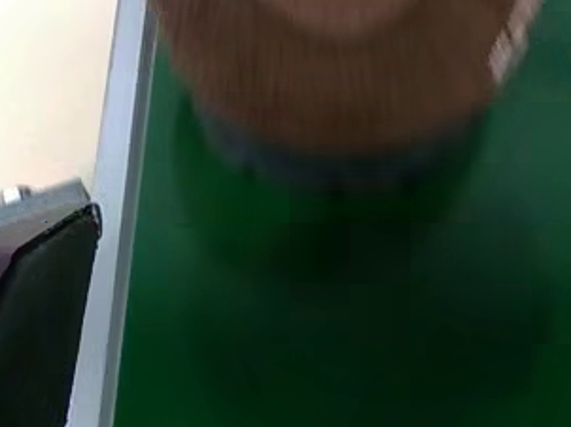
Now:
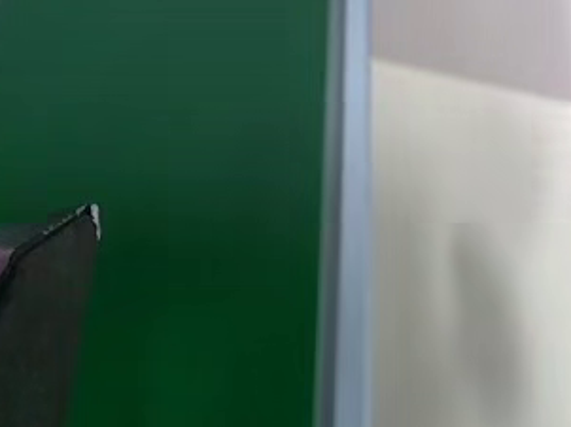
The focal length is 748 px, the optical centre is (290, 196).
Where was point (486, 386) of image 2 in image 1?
out of view
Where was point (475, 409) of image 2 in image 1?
out of view
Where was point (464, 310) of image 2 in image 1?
out of view
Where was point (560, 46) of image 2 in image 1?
out of view
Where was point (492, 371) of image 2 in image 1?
out of view
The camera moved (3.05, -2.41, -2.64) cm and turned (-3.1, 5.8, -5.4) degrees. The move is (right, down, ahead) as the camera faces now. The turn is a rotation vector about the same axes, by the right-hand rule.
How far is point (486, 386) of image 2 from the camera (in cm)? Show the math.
Match in image 1: out of view, so can't triangulate
Depth by eye: about 19.6 cm
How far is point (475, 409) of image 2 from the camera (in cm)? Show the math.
Match in image 1: out of view, so can't triangulate
Depth by eye: about 19.3 cm
